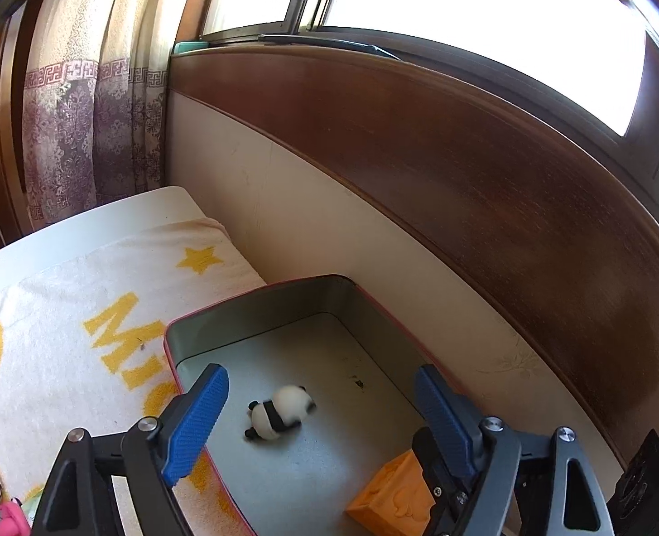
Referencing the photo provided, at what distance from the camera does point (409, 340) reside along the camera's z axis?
23.0 centimetres

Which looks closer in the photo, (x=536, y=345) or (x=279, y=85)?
(x=536, y=345)

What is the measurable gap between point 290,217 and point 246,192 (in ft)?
0.363

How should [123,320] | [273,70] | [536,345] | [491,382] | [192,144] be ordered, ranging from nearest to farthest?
[536,345]
[491,382]
[123,320]
[273,70]
[192,144]

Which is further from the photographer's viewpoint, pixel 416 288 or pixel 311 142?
pixel 311 142

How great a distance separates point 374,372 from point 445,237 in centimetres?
14.3

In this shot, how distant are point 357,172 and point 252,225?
218mm

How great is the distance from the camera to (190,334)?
0.190 meters

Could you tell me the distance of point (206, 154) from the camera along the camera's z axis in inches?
18.38

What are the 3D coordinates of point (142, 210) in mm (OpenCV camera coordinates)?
(-304, -102, 376)

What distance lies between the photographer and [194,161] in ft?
1.738

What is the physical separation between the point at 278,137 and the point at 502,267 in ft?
0.854

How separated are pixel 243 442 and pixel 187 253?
0.239 m

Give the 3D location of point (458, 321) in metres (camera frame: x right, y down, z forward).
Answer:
(0.100, 0.039, 0.197)

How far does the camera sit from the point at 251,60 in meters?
0.277

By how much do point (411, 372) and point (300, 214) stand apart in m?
0.202

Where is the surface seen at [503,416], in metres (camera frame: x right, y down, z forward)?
(0.147, 0.119, 0.174)

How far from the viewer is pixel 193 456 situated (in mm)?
65

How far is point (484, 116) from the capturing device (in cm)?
13.1

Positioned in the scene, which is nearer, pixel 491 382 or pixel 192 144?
pixel 491 382

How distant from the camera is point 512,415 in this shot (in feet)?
0.549

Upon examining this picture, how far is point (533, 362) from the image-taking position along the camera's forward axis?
152 millimetres

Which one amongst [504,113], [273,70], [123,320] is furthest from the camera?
[273,70]
